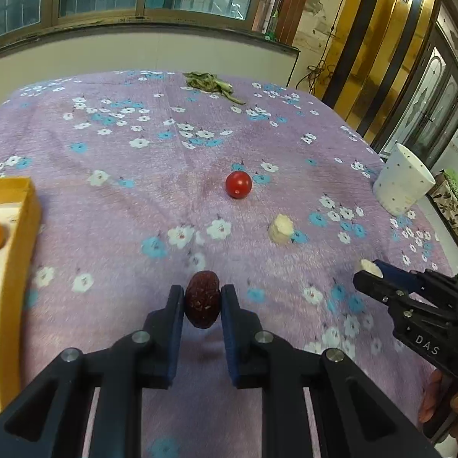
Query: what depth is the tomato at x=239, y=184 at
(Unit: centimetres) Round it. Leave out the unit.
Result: 24
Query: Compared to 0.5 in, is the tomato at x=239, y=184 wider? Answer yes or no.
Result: yes
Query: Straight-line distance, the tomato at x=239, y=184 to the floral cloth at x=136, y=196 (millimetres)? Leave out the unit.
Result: 108
